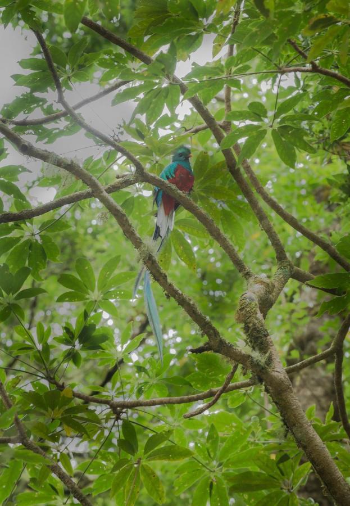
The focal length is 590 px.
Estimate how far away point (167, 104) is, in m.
1.871
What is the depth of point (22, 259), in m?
2.084
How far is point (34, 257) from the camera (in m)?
2.091
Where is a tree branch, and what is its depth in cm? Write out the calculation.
Location: (214, 131)
Opposite edges: (85, 16), (287, 261)
Apparent size = √((287 - 85)² + (261 - 16)²) = 318 px
True size ≈ 114.2 cm
Depth = focal length × true size / apparent size = 590 × 114.2 / 318 = 211.9 cm
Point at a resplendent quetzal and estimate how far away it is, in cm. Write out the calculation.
Location: (165, 226)
Opposite edges: (162, 361), (182, 145)
Apparent size = √((182 - 162)² + (361 - 145)²) = 217 px
True size ≈ 86.8 cm
Depth = focal length × true size / apparent size = 590 × 86.8 / 217 = 236.0 cm
